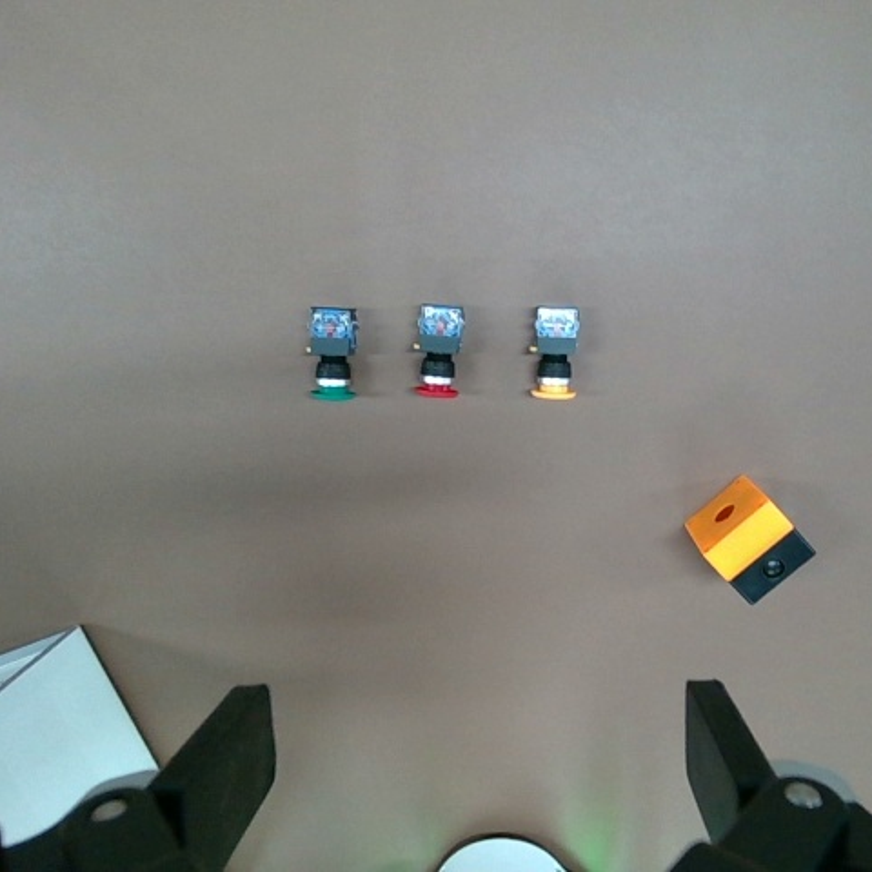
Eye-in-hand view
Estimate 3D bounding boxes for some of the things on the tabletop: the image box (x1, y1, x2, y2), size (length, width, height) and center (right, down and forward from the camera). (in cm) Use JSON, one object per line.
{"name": "orange and black block", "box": [685, 476, 816, 603], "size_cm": [7.3, 7.2, 7.6], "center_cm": [26.6, 8.5, 58.6]}
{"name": "orange and black block", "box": [530, 305, 580, 401], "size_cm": [7.7, 3.7, 2.7], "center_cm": [10.0, -7.2, 59.2]}

